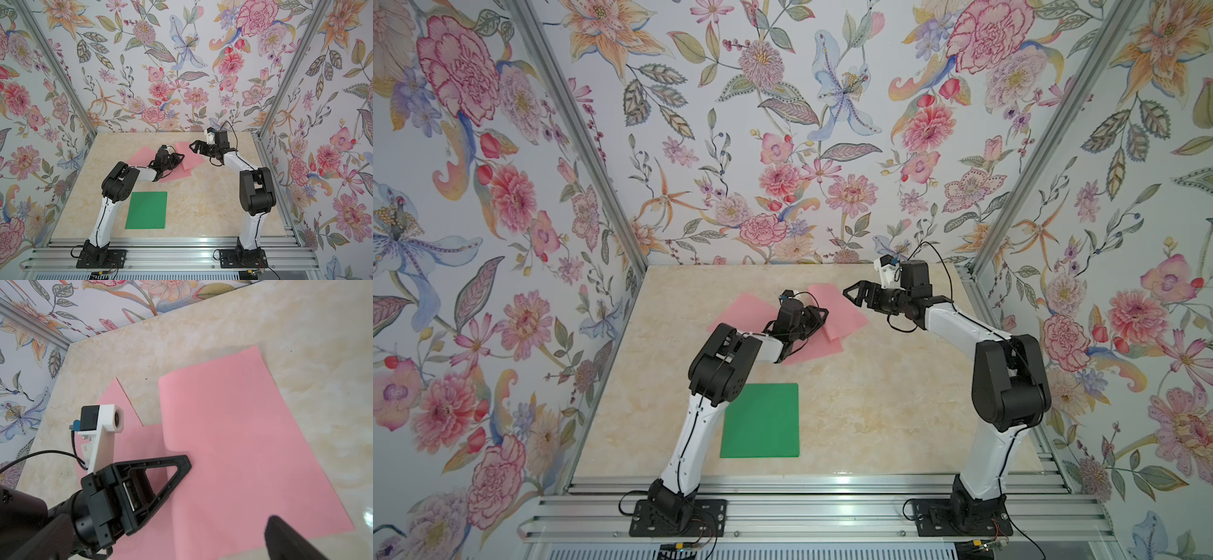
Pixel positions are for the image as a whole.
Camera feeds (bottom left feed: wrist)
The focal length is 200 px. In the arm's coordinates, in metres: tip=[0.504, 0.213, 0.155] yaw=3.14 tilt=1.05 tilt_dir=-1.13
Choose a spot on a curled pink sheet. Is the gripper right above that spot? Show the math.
Curled pink sheet: at (230, 445)
Where the gripper would land: (257, 524)
Gap right in the image ≈ -0.014 m
Gap up in the image ≈ 0.076 m
Image right, in the arm's axes = (cos(yaw), sin(yaw)) = (cos(3.14), sin(3.14)) = (-1.000, 0.002)
Image up, in the arm's axes = (-sin(yaw), cos(yaw)) = (-0.002, -1.000)
Move = gap right × image right + gap up × image up = -0.014 × (-1.000, 0.002) + 0.076 × (-0.002, -1.000) = (0.014, -0.076) m
Goal = tip + move = (0.504, 0.213) + (0.014, -0.076) = (0.518, 0.137) m
Length of the move = √(0.014² + (-0.076)²) = 0.077 m
Lined up (within 0.02 m)? 0.077 ≥ 0.02, so no
